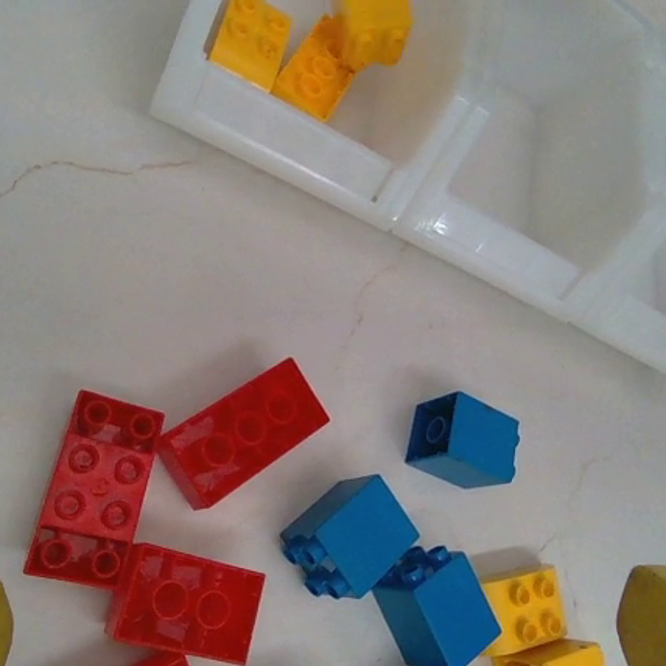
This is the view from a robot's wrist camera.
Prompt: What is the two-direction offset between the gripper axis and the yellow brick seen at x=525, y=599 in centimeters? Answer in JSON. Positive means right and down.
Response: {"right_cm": 9.9, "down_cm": 14.3}

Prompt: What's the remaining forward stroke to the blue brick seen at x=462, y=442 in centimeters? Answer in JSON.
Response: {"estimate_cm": 16.4}

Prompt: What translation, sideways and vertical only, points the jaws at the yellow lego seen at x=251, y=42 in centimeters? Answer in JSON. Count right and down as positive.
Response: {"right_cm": -2.8, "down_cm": -8.8}

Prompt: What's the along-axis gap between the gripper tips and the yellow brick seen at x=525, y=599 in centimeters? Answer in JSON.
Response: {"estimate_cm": 13.8}

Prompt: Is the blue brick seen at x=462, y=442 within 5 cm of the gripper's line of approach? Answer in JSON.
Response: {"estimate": false}

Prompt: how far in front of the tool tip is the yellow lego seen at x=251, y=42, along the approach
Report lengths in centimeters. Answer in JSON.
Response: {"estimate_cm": 25.9}

